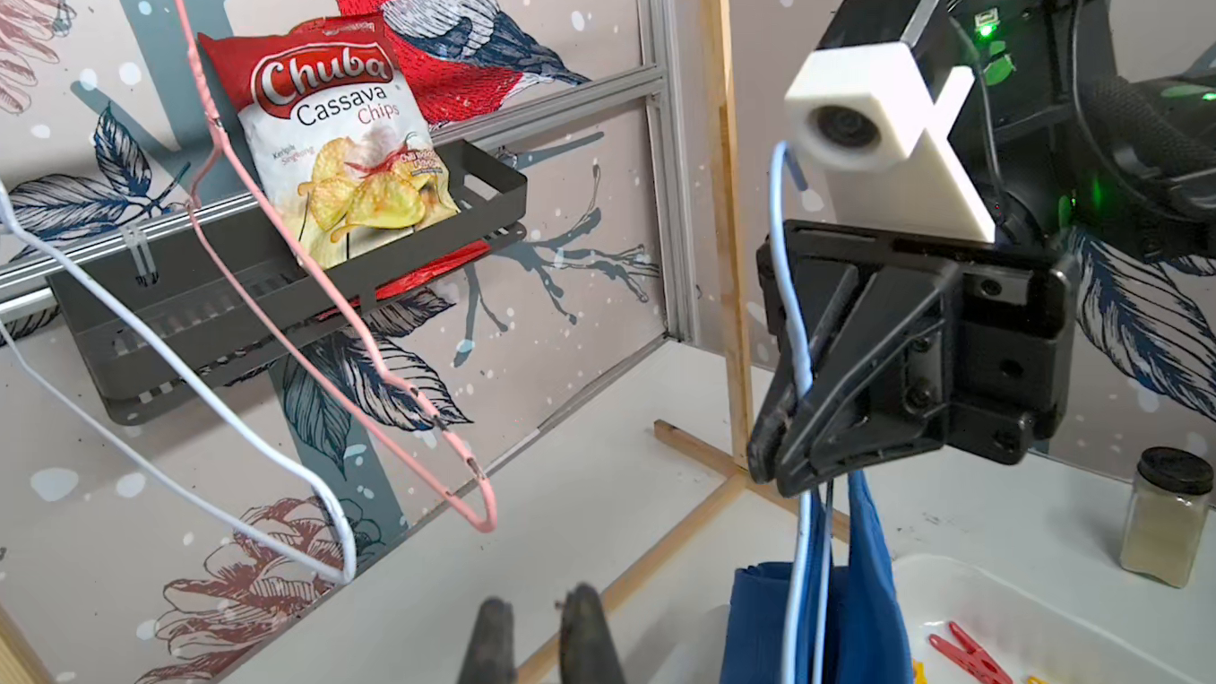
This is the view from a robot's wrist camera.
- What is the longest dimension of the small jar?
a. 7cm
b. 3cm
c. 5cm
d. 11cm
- d.
